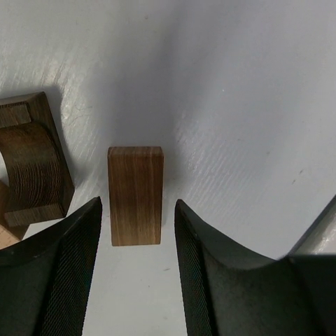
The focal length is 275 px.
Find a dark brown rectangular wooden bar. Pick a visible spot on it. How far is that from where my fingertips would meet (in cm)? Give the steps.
Where the fingertips would meet: pixel (136, 202), depth ≈ 14.9 cm
Dark brown rectangular wooden bar: pixel (135, 185), depth ≈ 14.2 cm
Ahead = object depth - fingertip depth = 14.2 - 14.9 = -0.7 cm
Right of the fingertips ≈ 0.0 cm
Down from the fingertips ≈ -1.0 cm
Distance = √(ahead² + right² + down²) = √((-0.7)² + 0.0² + (-1.0)²) = 1.2 cm
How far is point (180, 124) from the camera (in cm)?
15.2
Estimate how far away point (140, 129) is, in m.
0.151
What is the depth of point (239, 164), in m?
0.164
